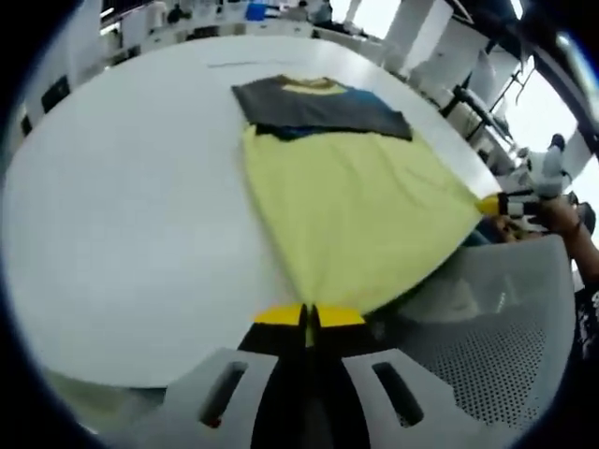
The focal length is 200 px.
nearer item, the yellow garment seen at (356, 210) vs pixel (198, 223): pixel (198, 223)
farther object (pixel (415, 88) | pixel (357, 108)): pixel (415, 88)
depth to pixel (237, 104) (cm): 25.5
